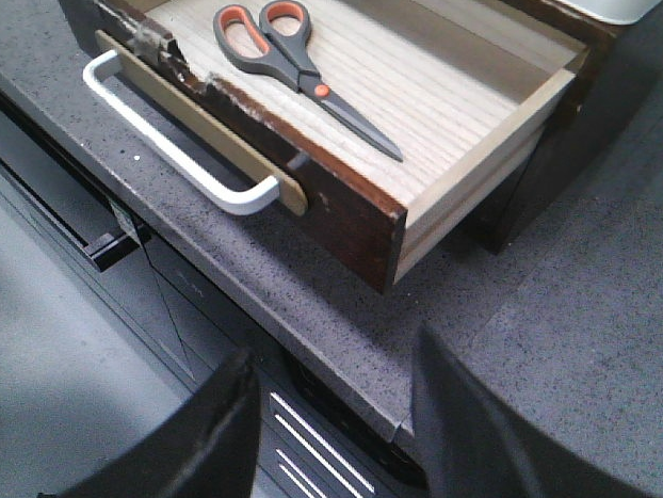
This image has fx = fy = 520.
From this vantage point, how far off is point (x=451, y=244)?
45.1 cm.
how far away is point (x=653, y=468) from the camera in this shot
35.4 cm.
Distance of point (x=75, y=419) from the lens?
119.2 cm.
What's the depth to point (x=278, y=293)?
41.5 cm.
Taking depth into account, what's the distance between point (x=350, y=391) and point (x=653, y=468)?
20.7 cm.
